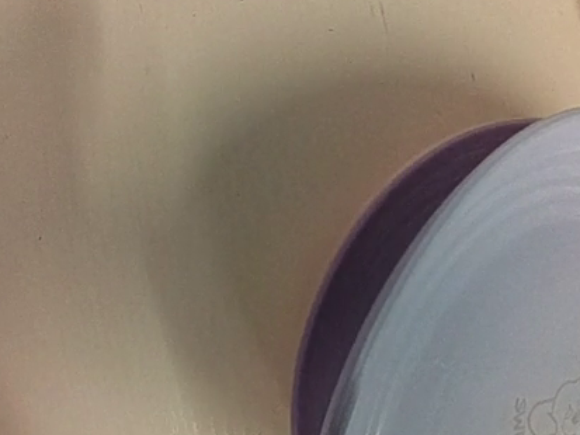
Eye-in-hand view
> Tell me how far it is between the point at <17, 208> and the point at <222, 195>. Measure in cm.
Somewhere around 8.5 centimeters.
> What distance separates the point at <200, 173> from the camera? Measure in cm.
About 18.0 centimeters from the camera.
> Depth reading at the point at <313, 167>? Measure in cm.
The camera is 18.5 centimeters from the point at <313, 167>.
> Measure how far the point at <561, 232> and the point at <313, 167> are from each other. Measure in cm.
~9.4 centimeters
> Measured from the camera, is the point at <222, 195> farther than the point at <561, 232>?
yes
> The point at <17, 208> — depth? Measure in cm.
It's roughly 17.2 centimeters from the lens.
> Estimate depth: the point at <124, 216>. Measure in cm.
It's 17.7 centimeters away.
